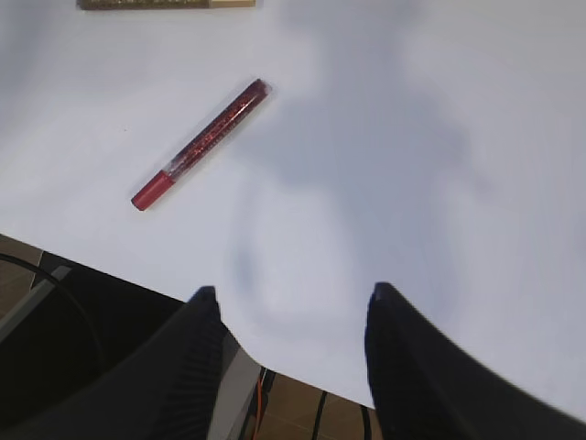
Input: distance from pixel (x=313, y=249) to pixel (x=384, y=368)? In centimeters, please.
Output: 23.6 centimeters
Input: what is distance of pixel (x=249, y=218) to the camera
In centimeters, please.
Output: 33.9 centimeters
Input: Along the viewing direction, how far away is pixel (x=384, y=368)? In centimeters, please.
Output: 10.2 centimeters
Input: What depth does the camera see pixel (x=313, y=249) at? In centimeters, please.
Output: 33.8 centimeters
